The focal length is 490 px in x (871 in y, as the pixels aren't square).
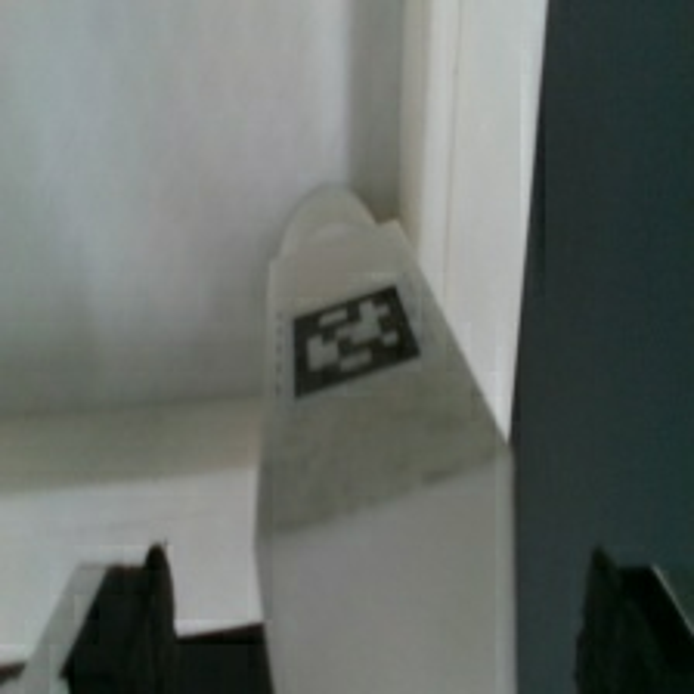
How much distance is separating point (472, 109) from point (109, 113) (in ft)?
0.31

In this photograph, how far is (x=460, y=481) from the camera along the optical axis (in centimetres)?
6.0

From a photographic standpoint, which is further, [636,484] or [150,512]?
[636,484]

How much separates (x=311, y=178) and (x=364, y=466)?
8.5 centimetres

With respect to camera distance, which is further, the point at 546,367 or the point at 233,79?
the point at 546,367

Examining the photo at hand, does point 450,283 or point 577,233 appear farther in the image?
point 577,233

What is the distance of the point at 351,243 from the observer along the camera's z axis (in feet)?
0.38

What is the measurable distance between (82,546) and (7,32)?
0.246ft

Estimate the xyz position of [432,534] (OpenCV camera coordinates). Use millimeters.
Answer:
(10, 13, 61)

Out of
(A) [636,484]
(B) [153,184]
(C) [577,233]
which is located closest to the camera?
(B) [153,184]

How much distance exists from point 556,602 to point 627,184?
90 mm

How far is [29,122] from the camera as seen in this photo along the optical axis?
12.7cm

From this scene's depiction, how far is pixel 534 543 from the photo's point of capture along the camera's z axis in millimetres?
180

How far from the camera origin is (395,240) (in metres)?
0.11

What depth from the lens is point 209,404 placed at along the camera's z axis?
0.15 meters

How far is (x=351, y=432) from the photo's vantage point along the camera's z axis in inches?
2.72

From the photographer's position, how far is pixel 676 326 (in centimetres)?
17.2

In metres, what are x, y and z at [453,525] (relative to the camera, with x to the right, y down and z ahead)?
(0.013, 0.013, 0.061)

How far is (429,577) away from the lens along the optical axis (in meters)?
0.06

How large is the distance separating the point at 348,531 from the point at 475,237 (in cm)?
7.7

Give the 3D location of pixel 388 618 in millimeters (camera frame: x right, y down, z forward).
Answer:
(5, 20, 62)

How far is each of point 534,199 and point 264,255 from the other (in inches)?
3.32

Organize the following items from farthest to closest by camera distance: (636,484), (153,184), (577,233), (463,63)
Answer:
(636,484) → (577,233) → (153,184) → (463,63)
